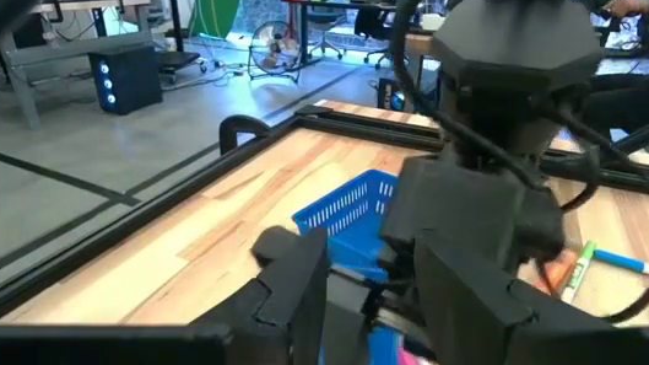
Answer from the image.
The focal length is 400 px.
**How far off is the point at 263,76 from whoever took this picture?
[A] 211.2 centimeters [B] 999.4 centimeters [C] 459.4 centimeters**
[C] 459.4 centimeters

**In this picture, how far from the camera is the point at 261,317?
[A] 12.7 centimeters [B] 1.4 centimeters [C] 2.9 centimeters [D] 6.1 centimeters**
[D] 6.1 centimeters

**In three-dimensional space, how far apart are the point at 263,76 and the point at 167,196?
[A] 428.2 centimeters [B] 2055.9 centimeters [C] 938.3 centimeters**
[A] 428.2 centimeters

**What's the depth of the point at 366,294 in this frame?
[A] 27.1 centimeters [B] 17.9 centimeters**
[B] 17.9 centimeters

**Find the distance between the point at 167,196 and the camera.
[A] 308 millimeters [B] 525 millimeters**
[B] 525 millimeters

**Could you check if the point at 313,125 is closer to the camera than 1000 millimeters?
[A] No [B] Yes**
[B] Yes

